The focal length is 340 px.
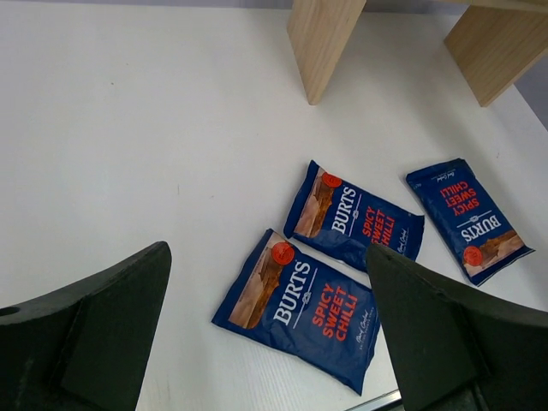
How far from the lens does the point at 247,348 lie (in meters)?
0.384

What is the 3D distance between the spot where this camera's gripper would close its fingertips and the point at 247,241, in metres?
0.295

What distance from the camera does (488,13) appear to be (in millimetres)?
650

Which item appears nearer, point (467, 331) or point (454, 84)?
point (467, 331)

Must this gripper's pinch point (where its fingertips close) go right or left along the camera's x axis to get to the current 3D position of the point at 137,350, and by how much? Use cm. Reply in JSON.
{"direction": "left", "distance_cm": 4.5}

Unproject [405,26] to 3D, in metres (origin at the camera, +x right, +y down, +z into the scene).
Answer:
(0.296, -0.413, 0.751)

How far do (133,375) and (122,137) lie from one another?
1.406 feet

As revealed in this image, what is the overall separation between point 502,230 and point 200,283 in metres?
0.464

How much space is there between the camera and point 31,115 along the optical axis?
45.4cm

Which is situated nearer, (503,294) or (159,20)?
(503,294)

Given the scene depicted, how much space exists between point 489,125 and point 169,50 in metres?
0.625

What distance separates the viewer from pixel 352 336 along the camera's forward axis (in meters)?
0.395

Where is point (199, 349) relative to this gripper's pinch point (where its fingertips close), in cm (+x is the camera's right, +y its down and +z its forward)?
(-8.3, 13.9, 22.4)

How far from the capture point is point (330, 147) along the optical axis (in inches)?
21.44

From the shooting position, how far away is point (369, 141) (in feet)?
1.868

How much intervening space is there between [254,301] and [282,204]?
0.151 meters

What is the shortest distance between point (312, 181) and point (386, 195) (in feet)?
0.431

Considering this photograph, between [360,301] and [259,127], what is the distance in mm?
302

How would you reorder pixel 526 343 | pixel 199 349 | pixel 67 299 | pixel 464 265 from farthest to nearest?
pixel 464 265, pixel 199 349, pixel 67 299, pixel 526 343

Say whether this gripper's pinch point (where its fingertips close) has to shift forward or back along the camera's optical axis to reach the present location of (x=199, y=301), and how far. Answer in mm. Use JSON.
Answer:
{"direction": "forward", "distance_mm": 246}

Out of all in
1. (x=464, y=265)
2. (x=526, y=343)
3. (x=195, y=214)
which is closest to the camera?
(x=526, y=343)

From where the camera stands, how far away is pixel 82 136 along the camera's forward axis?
1.498ft

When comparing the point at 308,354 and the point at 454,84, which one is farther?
the point at 454,84

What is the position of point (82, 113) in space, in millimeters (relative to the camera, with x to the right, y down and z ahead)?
(-275, -136, 472)

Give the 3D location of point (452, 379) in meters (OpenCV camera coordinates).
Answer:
(0.043, 0.042, 0.080)

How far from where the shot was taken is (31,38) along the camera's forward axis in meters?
0.510

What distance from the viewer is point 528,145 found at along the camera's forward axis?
26.12 inches
